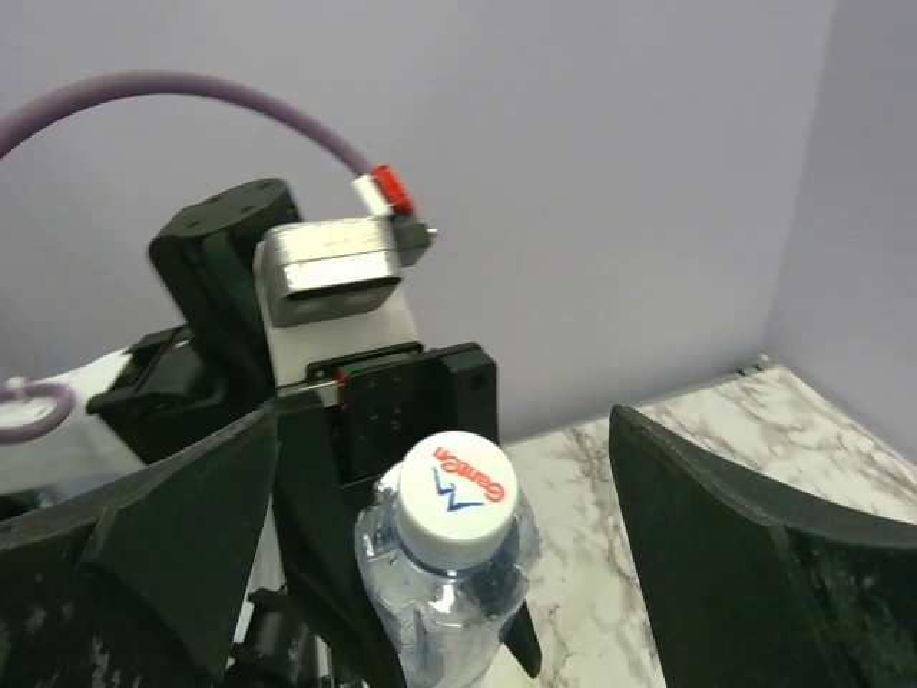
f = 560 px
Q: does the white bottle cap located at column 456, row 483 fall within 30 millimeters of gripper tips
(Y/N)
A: Y
